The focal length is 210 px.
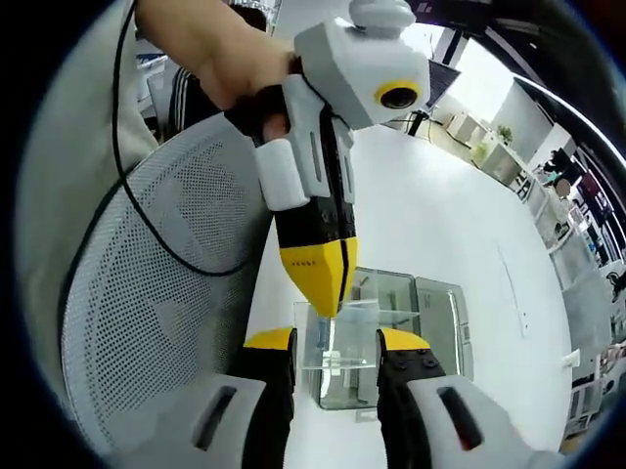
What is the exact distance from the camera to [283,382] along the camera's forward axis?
0.058 metres

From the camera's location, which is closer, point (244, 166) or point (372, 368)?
point (372, 368)

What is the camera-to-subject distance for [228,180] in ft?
0.792

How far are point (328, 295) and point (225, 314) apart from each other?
18.5 cm

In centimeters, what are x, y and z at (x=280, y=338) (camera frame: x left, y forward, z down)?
(2.4, 9.3, 5.1)

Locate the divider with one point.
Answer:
(337, 332)

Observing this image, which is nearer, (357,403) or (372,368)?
(357,403)

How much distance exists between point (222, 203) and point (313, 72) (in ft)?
0.682

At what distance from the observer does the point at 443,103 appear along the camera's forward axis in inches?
133.29

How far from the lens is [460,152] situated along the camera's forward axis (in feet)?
10.038

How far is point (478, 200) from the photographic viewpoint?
54.3cm

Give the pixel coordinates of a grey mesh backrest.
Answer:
(147, 322)

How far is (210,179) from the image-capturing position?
210mm

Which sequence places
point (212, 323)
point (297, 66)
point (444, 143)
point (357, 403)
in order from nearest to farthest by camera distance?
point (297, 66) < point (357, 403) < point (212, 323) < point (444, 143)

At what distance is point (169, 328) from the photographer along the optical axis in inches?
5.60

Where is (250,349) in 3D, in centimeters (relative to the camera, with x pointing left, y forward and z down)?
(3.3, 7.6, 4.9)

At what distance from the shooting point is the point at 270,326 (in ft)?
0.713

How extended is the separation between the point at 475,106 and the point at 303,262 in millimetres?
5527

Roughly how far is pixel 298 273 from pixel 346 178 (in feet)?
0.233
